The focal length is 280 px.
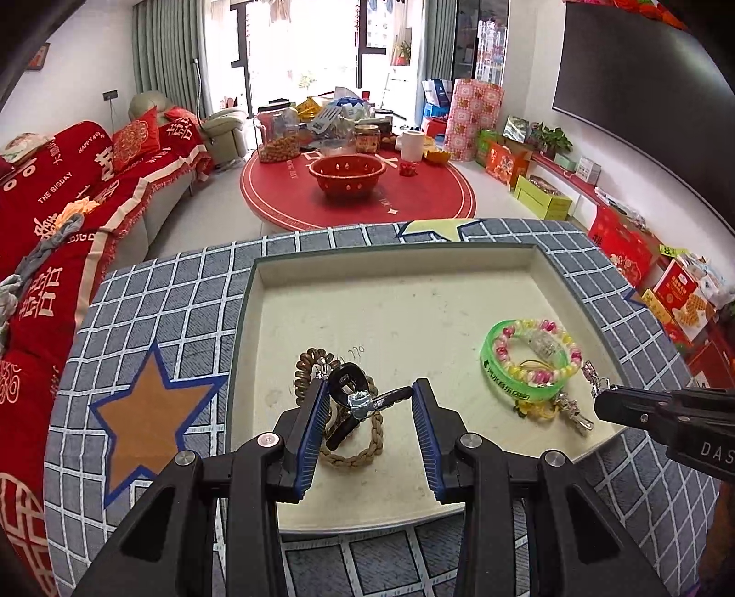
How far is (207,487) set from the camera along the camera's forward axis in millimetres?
62

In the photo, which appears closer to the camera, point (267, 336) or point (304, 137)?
point (267, 336)

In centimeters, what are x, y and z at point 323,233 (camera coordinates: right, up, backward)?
(-5.6, 9.6, -32.3)

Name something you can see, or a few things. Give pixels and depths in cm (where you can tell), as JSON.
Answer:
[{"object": "shallow cream tray", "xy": [395, 257], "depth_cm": 25.6}, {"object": "red sofa", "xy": [55, 221]}, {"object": "brown braided bracelet", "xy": [354, 453]}, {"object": "red basket", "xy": [347, 172]}, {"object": "tablecloth", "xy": [151, 322], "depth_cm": 22.9}]

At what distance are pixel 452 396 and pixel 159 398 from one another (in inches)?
9.13

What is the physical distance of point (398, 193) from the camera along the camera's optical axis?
66.2cm

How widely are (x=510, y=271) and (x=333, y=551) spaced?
0.992 feet

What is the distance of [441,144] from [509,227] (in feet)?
7.62

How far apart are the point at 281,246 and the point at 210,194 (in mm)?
1902

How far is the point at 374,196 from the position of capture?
64.4cm

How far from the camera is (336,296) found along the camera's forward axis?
250 mm

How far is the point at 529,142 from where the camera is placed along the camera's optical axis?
177.8 centimetres

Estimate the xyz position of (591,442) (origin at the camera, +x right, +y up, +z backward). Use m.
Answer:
(0.176, -0.102, -0.158)

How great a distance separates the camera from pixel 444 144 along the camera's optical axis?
208.2cm

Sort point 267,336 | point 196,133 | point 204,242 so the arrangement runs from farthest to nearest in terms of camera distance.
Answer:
point 196,133 > point 204,242 > point 267,336

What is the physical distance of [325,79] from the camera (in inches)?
123.67

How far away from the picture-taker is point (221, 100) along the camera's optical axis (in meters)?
2.72

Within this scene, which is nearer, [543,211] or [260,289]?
[260,289]
